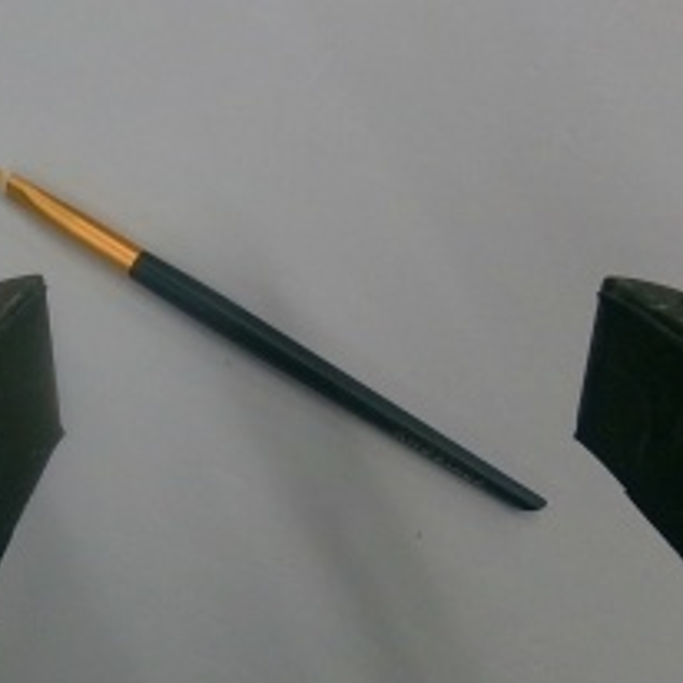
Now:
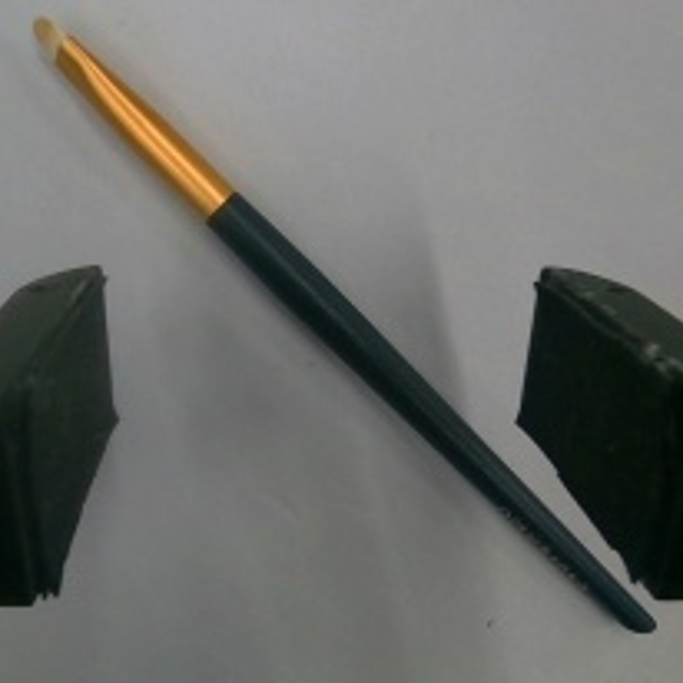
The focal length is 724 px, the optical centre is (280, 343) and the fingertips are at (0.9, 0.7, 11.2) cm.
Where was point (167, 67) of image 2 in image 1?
[84, 183]
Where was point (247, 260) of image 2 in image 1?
[164, 296]
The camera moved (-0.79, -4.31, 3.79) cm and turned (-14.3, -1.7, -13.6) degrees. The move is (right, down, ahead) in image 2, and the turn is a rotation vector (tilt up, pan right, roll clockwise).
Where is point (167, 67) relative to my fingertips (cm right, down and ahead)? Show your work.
Match in image 1: (84, 183)
Lens distortion: small
Without the rotation = (84, 183) rotated by (14.3, 1.7, 13.6) degrees = (158, -64)
Shift in y = -64 - 67 = -131 px
Pixels from centre = -64 - 343 = -407 px
Depth = (focal length * move down - pixels from centre * move ahead) / shift = (724 * (-4.31) - (-407) * 3.79) / (-131) = (-3120.44 - (-1542.53)) / (-131) = -1577.91 / (-131) = 12.0 cm
Right of the camera = (x - centre x) * depth / focal length = (167 - 280) * 12.0 / 724 = -1.9 cm
Down from the camera = (y - centre y) * depth / focal length = (67 - 343) * 12.0 / 724 = -4.6 cm
From the fingertips = (right, down, depth) - fingertips = (-1.9, -4.6, 12.0) - (0.9, 0.7, 11.2) = (-2.8, -5.3, 0.8) cm
If I closed now, would that point be between the fingertips? no
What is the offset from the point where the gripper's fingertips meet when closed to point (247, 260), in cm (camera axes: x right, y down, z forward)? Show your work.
Match in image 1: (164, 296)
Lens distortion: small
Without the rotation = (164, 296) rotated by (14.3, 1.7, 13.6) degrees = (217, 84)
Shift in y = 84 - 260 = -176 px
Pixels from centre = 84 - 343 = -259 px
Depth = (focal length * move down - pixels from centre * move ahead) / shift = (724 * (-4.31) - (-259) * 3.79) / (-176) = (-3120.44 - (-981.61)) / (-176) = -2138.83 / (-176) = 12.2 cm
Right of the camera = (x - centre x) * depth / focal length = (247 - 280) * 12.2 / 724 = -0.6 cm
Down from the camera = (y - centre y) * depth / focal length = (260 - 343) * 12.2 / 724 = -1.4 cm
From the fingertips = (right, down, depth) - fingertips = (-0.6, -1.4, 12.2) - (0.9, 0.7, 11.2) = (-1.5, -2.1, 1.0) cm
If I closed now, would that point be between the fingertips? no
